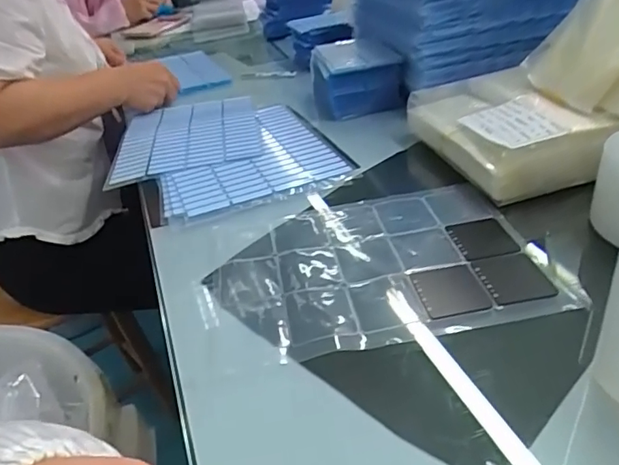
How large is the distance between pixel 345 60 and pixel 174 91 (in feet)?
0.93

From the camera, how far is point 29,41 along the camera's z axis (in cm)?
71.7

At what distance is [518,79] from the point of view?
0.59 metres

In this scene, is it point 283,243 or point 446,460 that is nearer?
point 446,460

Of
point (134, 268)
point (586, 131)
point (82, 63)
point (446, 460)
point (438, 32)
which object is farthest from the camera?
point (134, 268)

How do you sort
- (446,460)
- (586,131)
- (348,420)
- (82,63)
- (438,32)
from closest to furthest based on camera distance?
(446,460) → (348,420) → (586,131) → (438,32) → (82,63)

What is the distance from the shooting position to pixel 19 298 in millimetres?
922

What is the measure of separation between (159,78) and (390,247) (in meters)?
0.50

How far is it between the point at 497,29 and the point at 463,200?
25.8 centimetres

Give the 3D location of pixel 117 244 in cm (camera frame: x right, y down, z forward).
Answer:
(-33.4, 2.1, 91.3)

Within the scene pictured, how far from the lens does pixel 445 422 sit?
1.036ft

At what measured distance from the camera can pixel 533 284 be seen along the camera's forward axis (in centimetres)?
40.9

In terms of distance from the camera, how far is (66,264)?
0.89 m

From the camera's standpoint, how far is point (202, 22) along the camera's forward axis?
1379mm

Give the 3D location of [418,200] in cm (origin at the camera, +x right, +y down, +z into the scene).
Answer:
(10.8, -3.1, 52.0)

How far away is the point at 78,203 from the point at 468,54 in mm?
657

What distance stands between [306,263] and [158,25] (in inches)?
41.62

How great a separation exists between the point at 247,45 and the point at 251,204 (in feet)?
2.46

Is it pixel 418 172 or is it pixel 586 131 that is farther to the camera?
pixel 418 172

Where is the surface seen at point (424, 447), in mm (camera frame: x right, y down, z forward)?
(68, 126, 308)

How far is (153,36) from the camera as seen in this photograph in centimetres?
133.7

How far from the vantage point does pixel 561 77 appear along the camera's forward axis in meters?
0.55

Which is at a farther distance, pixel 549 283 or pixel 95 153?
pixel 95 153
